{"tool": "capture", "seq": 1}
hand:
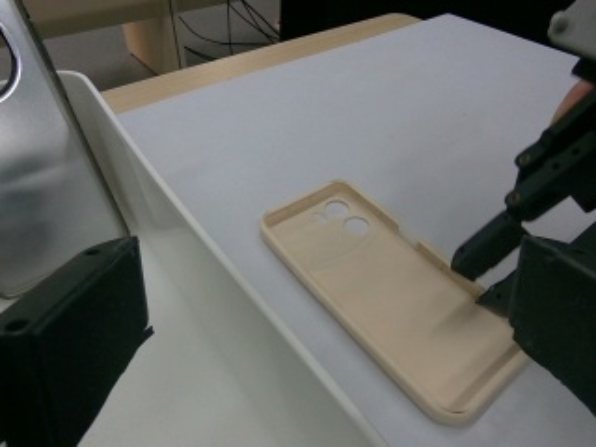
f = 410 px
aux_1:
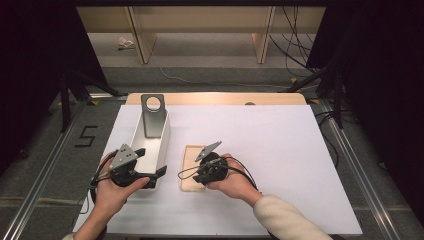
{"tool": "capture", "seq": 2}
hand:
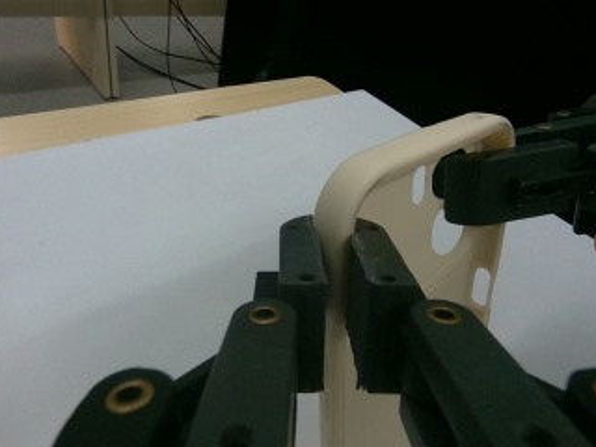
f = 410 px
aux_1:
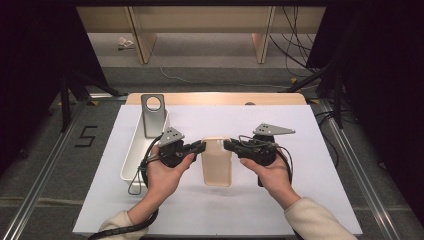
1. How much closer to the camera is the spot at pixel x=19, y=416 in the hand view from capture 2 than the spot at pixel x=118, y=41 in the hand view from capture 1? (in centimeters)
195.8 cm
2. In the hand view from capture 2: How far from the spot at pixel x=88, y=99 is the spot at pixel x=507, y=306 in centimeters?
173.6 cm
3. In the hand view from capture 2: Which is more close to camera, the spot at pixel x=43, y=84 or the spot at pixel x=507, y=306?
the spot at pixel x=507, y=306
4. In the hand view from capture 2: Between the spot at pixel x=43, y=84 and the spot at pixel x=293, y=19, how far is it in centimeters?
106.2 cm
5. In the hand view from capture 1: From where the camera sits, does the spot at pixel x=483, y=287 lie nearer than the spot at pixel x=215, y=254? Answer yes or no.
no
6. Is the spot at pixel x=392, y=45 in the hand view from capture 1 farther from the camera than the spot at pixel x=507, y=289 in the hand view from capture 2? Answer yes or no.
yes
